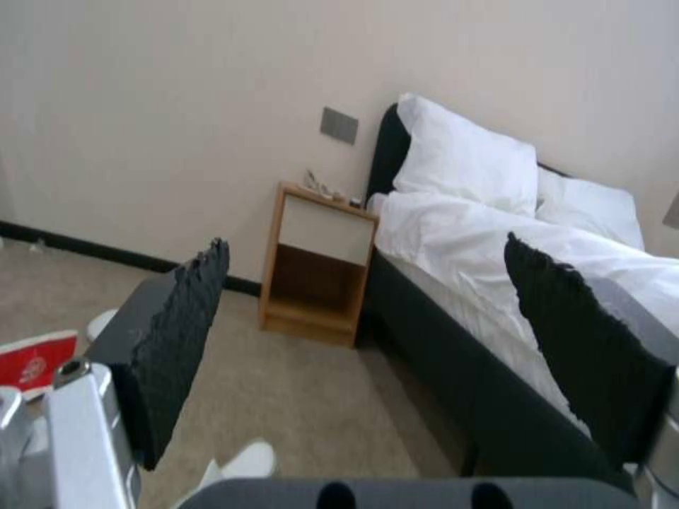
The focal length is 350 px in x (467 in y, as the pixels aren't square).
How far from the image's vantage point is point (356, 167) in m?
1.684

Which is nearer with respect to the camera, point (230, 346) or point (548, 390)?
point (548, 390)

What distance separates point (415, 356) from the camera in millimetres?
1057

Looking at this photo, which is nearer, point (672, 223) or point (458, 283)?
point (458, 283)

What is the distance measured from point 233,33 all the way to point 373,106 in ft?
2.191

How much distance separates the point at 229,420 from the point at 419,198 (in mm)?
804

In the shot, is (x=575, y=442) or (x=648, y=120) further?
(x=648, y=120)

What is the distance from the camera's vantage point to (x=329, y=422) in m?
1.008

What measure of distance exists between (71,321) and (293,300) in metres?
0.782

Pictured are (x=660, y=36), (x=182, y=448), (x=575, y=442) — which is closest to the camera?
(x=575, y=442)

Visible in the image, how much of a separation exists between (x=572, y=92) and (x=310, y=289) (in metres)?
1.613

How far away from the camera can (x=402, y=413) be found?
45.54 inches

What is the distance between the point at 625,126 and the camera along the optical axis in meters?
1.960

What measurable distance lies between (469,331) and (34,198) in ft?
5.554

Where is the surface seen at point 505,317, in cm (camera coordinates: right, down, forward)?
(33.9, 9.8, 70.1)

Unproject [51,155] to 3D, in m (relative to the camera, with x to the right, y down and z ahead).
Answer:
(-1.171, -0.299, 1.382)

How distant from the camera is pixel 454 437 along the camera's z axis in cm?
112.7

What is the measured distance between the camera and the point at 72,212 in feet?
4.701

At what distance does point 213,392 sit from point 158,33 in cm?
113.2

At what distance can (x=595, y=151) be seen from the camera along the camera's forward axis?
194.9cm

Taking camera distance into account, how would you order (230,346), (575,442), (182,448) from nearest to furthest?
(575,442), (182,448), (230,346)

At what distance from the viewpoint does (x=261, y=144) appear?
61.56 inches

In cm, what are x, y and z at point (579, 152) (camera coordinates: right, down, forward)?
(135.7, -43.4, 192.9)
